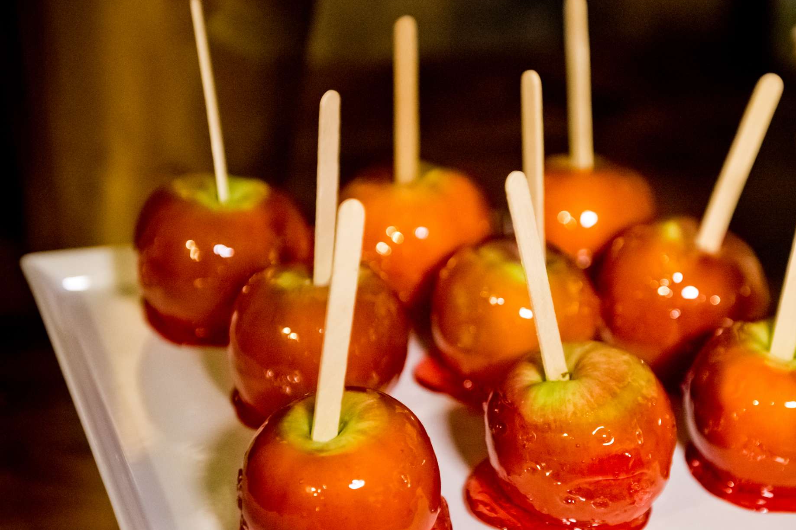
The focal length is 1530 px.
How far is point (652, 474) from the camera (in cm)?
56.8
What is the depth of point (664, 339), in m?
0.658
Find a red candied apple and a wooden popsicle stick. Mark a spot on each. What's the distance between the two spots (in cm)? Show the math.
Red candied apple: pixel (342, 504), depth: about 52.7 cm
Wooden popsicle stick: pixel (338, 322), depth: about 52.8 cm
Gap across the image: about 6.3 cm
Depth gap = 52.8 - 52.7 = 0.1 cm
Straight-line distance = sqrt(gap across the image^2 + depth gap^2) = sqrt(6.3^2 + 0.1^2) = 6.3 cm
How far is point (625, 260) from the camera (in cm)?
66.6
